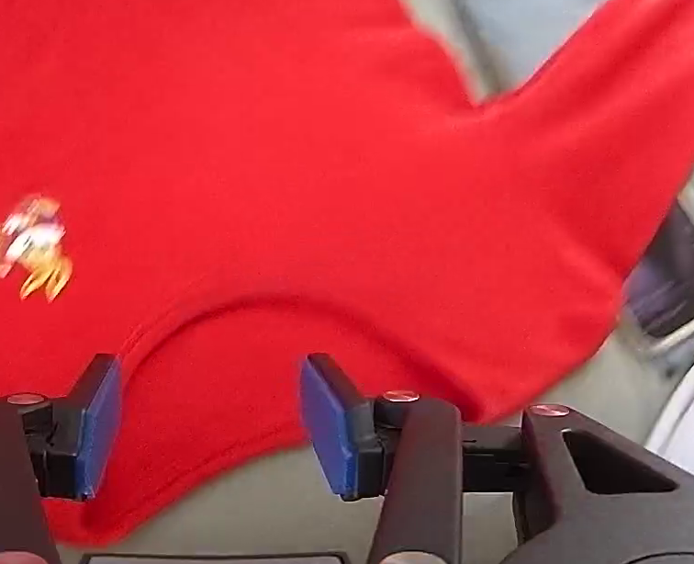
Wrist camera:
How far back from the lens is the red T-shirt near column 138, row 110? Along the camera's viewing axis, the red T-shirt near column 138, row 110 is 35.1 cm out.
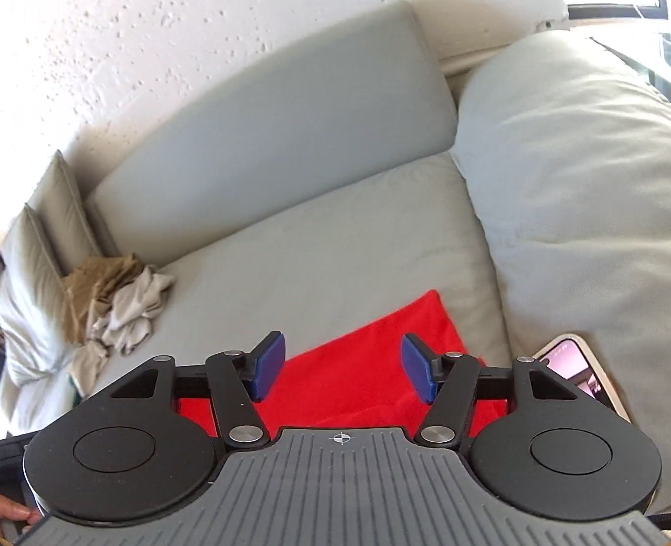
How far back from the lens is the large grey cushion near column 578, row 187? Along the camera's viewing axis, the large grey cushion near column 578, row 187 is 23.1 cm out.
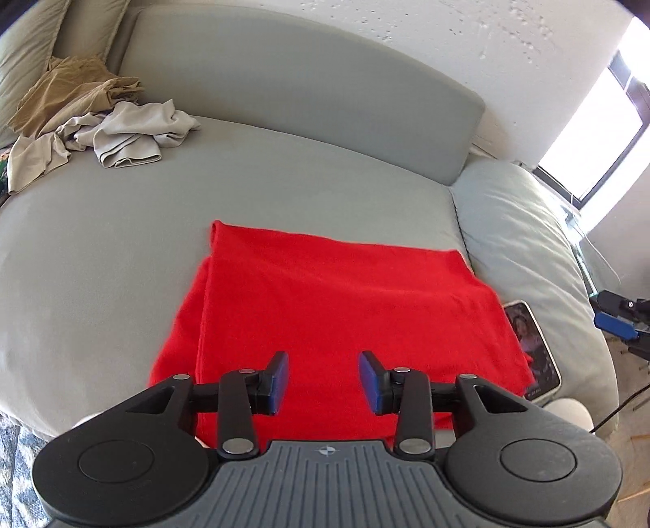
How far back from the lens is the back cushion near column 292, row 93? Along the camera's viewing axis, the back cushion near column 292, row 93 is 53.9 cm out.
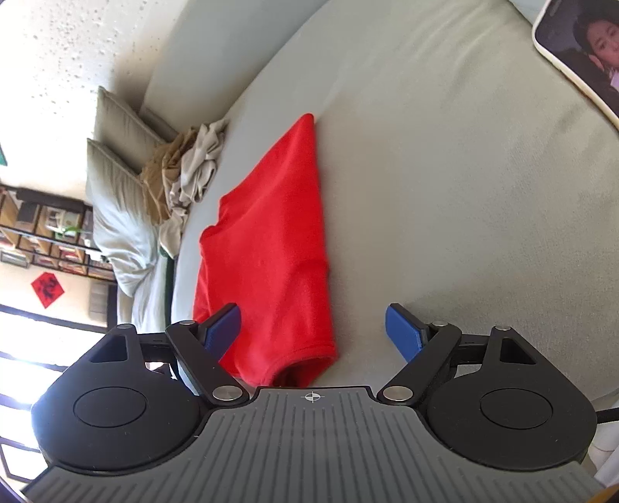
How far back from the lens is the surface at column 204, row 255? Along the camera's viewing axis, the surface at column 204, row 255 is 33.5 cm out.
